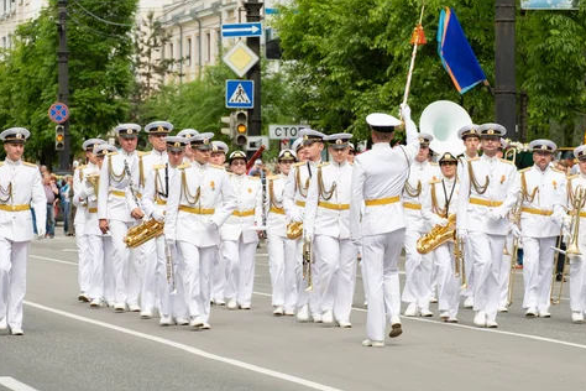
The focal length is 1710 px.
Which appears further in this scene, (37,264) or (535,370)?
(37,264)

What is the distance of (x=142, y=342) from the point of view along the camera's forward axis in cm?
1550

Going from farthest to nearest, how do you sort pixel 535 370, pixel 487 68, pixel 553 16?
pixel 487 68 > pixel 553 16 > pixel 535 370

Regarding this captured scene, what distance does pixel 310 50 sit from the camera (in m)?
51.2

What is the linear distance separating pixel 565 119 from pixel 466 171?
14.5m

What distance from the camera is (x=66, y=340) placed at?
1557cm

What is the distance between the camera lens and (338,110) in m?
48.4

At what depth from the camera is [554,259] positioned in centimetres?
1978

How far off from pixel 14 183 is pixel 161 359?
12.0 feet

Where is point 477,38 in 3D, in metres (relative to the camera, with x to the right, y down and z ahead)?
(3.63, -3.07, 33.48)

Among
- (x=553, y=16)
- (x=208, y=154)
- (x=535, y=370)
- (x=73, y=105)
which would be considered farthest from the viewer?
(x=73, y=105)

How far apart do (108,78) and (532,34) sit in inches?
1210

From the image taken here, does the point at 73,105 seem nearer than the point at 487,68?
No

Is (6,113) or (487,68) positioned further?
(6,113)

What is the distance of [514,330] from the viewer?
1679 cm

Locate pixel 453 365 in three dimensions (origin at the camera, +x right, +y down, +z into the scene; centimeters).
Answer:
(127, 134, 1348)

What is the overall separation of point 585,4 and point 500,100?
6.37m

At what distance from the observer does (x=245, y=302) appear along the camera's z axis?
66.3 feet

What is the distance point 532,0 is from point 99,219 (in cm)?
897

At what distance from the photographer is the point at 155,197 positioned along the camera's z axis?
60.0 feet

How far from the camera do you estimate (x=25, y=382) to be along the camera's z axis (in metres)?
12.4

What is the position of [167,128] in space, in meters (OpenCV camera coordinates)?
(-1.38, -0.74, 18.81)

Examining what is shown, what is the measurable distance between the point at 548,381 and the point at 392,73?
32.0 meters
